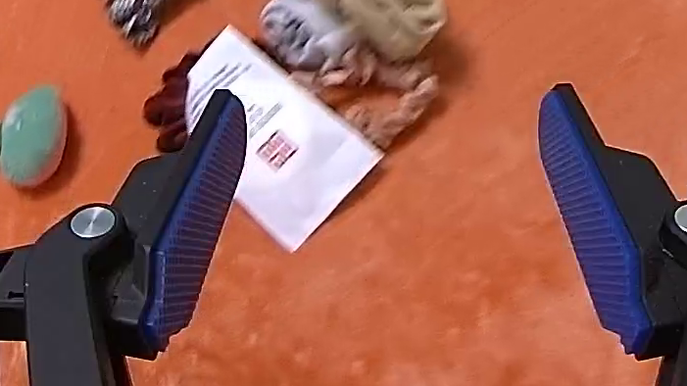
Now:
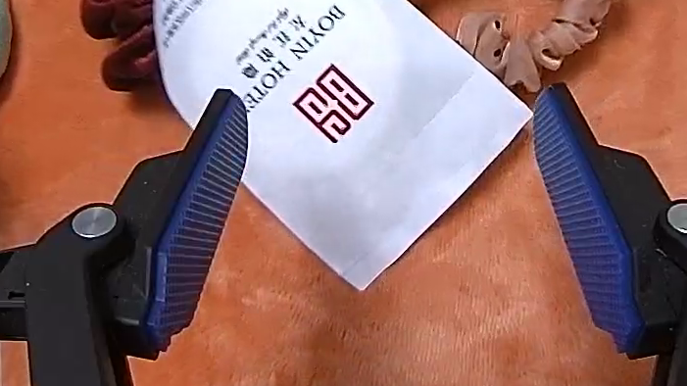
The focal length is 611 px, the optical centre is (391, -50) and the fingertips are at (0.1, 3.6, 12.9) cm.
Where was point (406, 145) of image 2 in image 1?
[313, 171]
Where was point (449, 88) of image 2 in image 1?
[335, 144]
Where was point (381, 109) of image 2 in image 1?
[300, 154]
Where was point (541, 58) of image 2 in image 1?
[385, 128]
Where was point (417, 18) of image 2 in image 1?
[318, 108]
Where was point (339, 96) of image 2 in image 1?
[279, 147]
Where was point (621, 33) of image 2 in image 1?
[442, 114]
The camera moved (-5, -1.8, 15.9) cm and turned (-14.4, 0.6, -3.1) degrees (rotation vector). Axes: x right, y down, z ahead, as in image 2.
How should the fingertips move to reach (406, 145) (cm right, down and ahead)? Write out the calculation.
Same point in image 1: (313, 171)
Lens distortion: too large to triangulate
Depth by eye: about 15.4 cm
Right of the camera: about 0.4 cm
Down from the camera: about 5.1 cm
Offset = (right, down, depth) - fingertips = (0.4, 5.1, 15.4) - (0.1, 3.6, 12.9) = (0.3, 1.5, 2.5) cm
Between the fingers? no
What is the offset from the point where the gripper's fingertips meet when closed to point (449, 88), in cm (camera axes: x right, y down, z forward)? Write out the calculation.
Same point in image 1: (335, 144)
Lens distortion: small
With the camera's turn undone = (335, 144) rotated by (14.4, -0.6, 3.1) degrees = (325, -19)
Parallax in x = 325 - 449 = -124 px
Pixels from centre = 325 - 391 = -66 px
Depth = (focal length * move right - pixels from centre * move ahead) / parallax = (611 * (-5) - (-66) * 15.9) / (-124) = (-3055 - (-1049.4)) / (-124) = -2005.6 / (-124) = 16.2 cm
Right of the camera = (x - centre x) * depth / focal length = (449 - 391) * 16.2 / 611 = 1.5 cm
Down from the camera = (y - centre y) * depth / focal length = (88 - (-50)) * 16.2 / 611 = 3.7 cm
Offset = (right, down, depth) - fingertips = (1.5, 3.7, 16.2) - (0.1, 3.6, 12.9) = (1.4, 0.1, 3.3) cm
Between the fingers? no
